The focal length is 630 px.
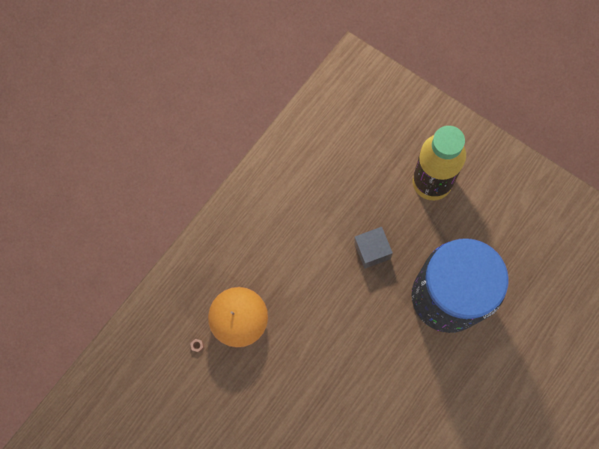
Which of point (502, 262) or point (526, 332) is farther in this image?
point (526, 332)

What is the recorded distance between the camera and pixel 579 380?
2.167ft

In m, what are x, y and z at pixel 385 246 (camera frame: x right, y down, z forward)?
(0.092, 0.024, 0.680)

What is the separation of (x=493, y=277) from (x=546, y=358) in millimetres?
159

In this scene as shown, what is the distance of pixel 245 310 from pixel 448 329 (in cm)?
20.9

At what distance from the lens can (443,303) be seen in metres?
0.57

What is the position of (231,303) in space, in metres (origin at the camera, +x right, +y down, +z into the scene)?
(-0.070, 0.081, 0.651)

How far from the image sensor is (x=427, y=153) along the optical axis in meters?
0.63

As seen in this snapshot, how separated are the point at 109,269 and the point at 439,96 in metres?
0.91

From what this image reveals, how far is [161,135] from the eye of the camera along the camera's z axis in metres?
1.47

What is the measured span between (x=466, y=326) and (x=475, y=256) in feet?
0.27

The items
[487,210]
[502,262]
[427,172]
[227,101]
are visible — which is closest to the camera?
[502,262]

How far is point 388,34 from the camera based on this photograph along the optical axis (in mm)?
1494

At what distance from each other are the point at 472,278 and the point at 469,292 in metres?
0.01

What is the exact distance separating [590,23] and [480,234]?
39.73 inches

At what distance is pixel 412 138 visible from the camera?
743 millimetres

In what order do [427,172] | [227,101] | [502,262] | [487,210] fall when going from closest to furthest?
[502,262] → [427,172] → [487,210] → [227,101]

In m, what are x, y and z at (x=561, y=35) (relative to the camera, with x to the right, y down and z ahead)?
(0.604, -0.436, 1.461)

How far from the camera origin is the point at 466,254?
1.902ft

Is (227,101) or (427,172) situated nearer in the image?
(427,172)

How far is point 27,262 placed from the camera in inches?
55.73

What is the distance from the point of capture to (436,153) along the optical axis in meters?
0.62
